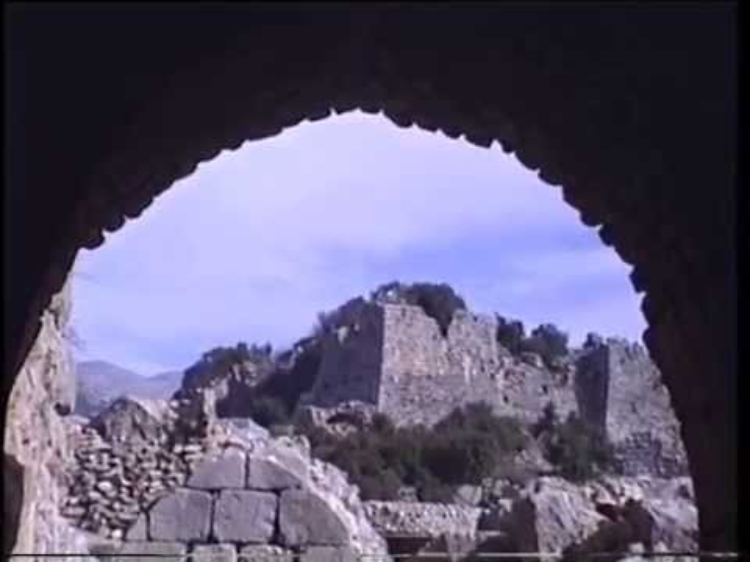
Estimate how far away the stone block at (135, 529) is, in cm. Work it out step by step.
Edges: (141, 513), (141, 541)
Actual span ≈ 21.7 cm
Span in pixels = 541 - 513 = 28 px
Focal length ≈ 1770 px
Distance from the camera = focal length × actual span / span in pixels = 1770 × 21.7 / 28 = 1371.8 cm
